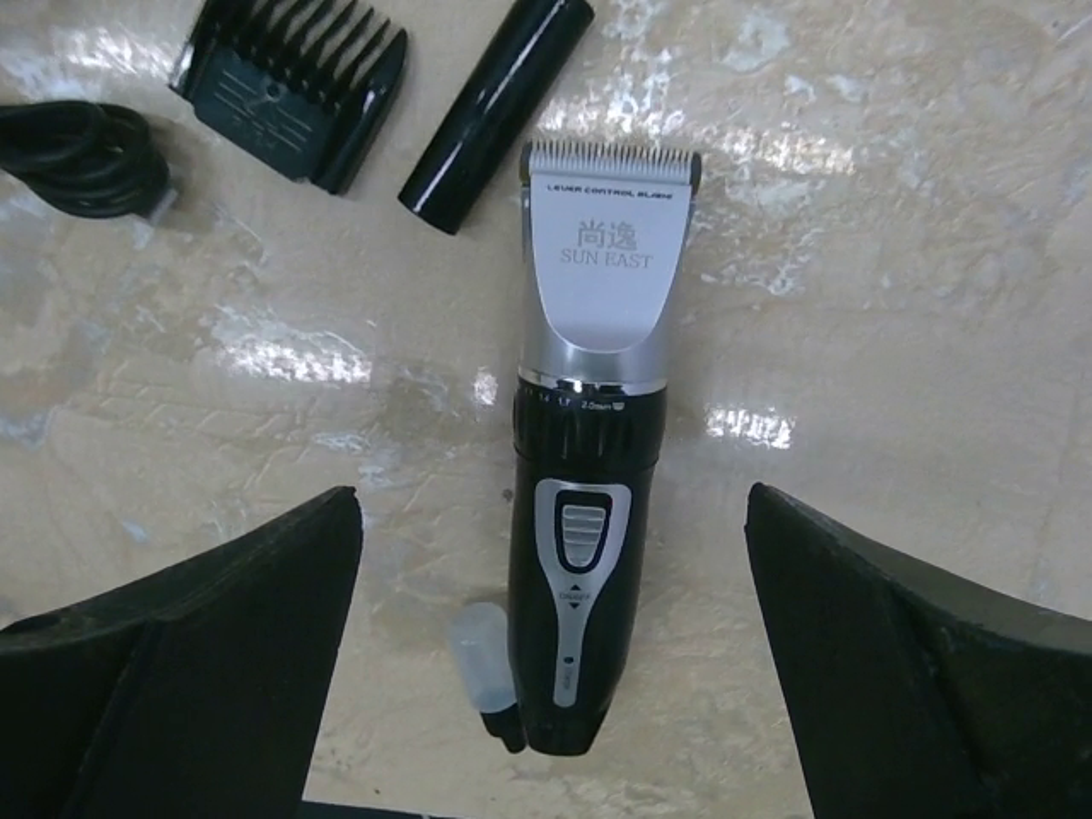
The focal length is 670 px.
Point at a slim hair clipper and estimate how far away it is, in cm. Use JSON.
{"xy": [604, 209], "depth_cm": 16.0}
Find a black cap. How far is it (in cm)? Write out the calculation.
Pixel: (540, 33)
Opposite edges: (464, 85), (525, 123)
Size in pixels = √((525 − 464)² + (123 − 85)²) = 72 px
Physical size ≈ 1.7 cm
Depth = focal length × physical size / size in pixels = 670 × 1.7 / 72 = 15.8 cm
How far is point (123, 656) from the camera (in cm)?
6.7
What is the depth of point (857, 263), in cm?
19.0
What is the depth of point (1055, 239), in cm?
18.7
